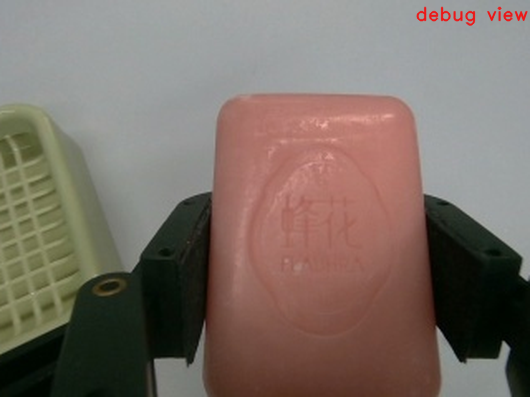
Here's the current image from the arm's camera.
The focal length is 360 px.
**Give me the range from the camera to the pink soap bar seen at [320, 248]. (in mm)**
78 millimeters.

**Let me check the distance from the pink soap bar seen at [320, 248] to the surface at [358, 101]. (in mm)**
37 millimeters.

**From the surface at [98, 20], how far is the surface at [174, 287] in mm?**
252 millimeters.

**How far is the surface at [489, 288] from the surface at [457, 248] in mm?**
10 millimeters.

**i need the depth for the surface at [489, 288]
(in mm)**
67 millimeters.

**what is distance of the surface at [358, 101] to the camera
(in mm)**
87 millimeters.

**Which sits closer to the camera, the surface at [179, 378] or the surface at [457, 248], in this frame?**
The surface at [457, 248].

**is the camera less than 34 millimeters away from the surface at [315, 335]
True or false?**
False.

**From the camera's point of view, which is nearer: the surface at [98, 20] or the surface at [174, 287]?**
The surface at [174, 287].

